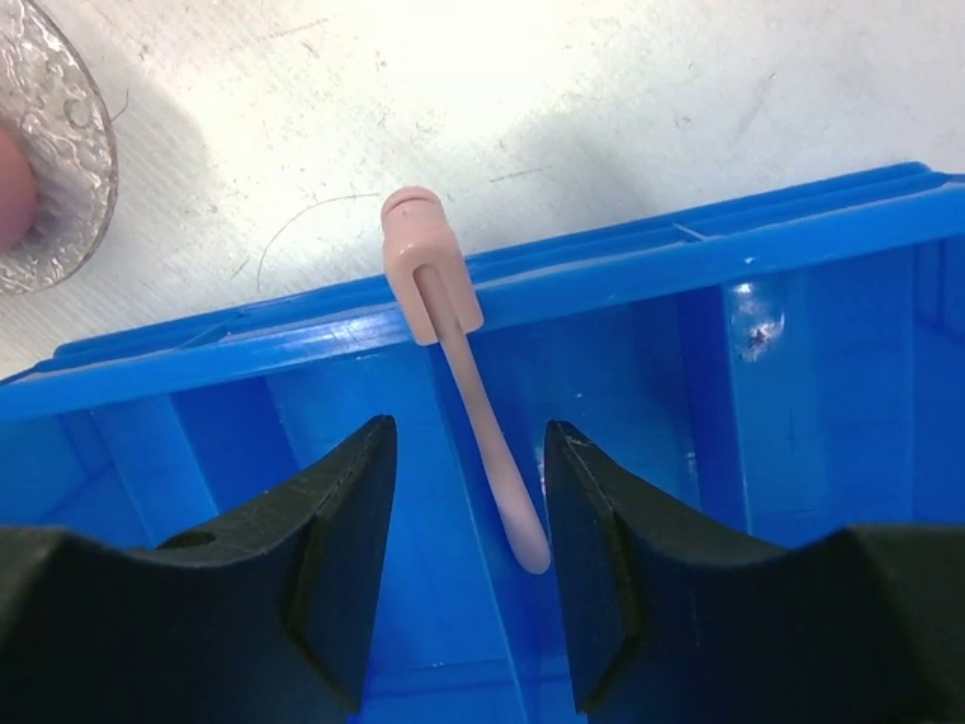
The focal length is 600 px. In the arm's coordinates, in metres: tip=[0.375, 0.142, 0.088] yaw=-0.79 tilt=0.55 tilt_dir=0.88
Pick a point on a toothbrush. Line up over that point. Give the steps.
Toothbrush: pixel (427, 272)
Spot straight below the gripper: (470, 419)
Error right in the image ≈ -0.007 m
Error up in the image ≈ 0.044 m
Image right, in the arm's axes = (cos(yaw), sin(yaw)) = (cos(-0.79), sin(-0.79)) = (0.704, -0.710)
Image up, in the arm's axes = (-sin(yaw), cos(yaw)) = (0.710, 0.704)
Move = error right * image right + error up * image up = -0.007 * (0.704, -0.710) + 0.044 * (0.710, 0.704) = (0.026, 0.036) m
New position = tip + move = (0.375, 0.142) + (0.026, 0.036) = (0.401, 0.178) m
Distance to move = sqrt(0.026^2 + 0.036^2) = 0.044 m
Lined up to begin with (within 0.02 m)? 0.044 >= 0.02, so no
